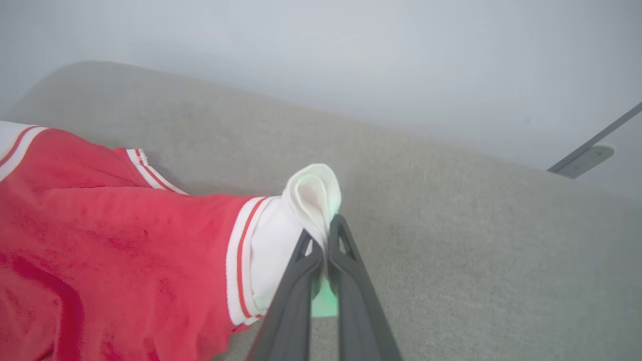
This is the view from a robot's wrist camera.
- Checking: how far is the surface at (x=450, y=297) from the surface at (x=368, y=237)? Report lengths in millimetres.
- About 93 millimetres.
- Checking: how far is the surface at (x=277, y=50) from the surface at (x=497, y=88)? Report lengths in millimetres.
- About 377 millimetres.
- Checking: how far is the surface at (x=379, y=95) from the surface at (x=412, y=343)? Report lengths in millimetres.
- About 395 millimetres.
